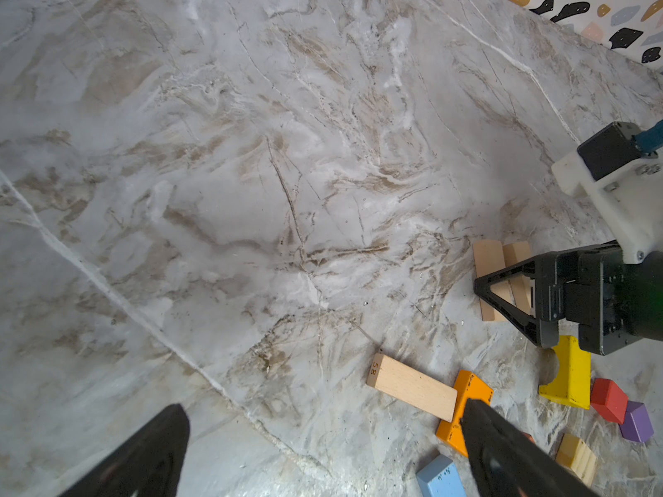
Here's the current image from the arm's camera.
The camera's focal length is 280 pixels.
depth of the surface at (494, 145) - 14 inches
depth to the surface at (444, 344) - 10 inches
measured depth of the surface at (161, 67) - 9 inches
